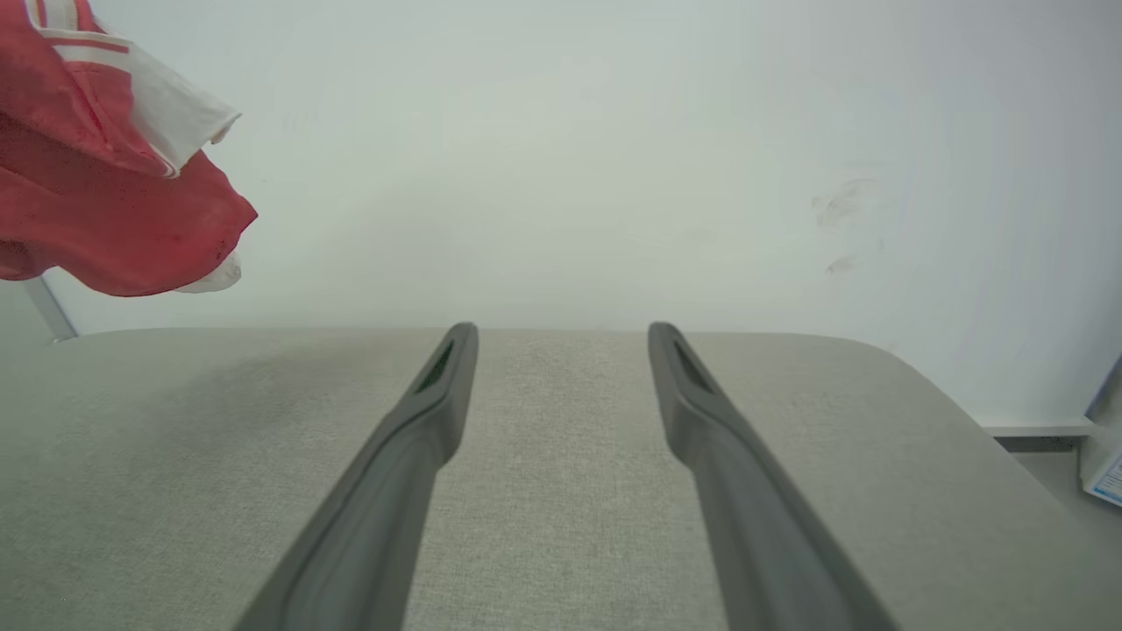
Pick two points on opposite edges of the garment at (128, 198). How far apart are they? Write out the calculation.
True size ≈ 15.1 cm
Edge pixels: (128, 39), (128, 296)
Size in pixels = 296 − 39 = 257 px
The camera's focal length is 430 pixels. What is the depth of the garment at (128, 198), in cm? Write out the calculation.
Depth = focal length × true size ÷ size in pixels = 430 × 15.1 ÷ 257 = 25.3 cm
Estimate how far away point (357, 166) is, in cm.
61.8
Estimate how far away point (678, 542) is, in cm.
25.8
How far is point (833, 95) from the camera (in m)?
0.532
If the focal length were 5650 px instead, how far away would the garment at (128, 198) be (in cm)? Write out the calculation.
Depth = focal length × true size ÷ size in pixels = 5650 × 15.1 ÷ 257 = 332.0 cm
